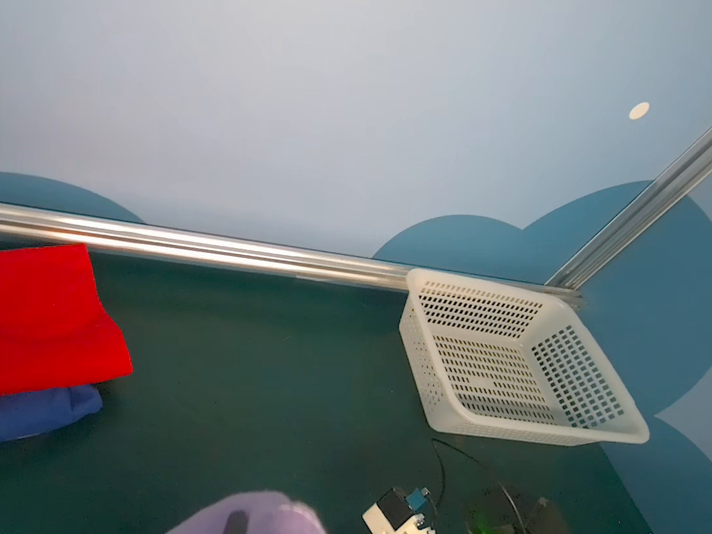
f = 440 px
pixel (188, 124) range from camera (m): 0.526
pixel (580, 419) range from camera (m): 0.814
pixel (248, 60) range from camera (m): 0.495
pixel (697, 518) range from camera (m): 0.776
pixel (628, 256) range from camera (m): 0.899
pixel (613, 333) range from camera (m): 0.907
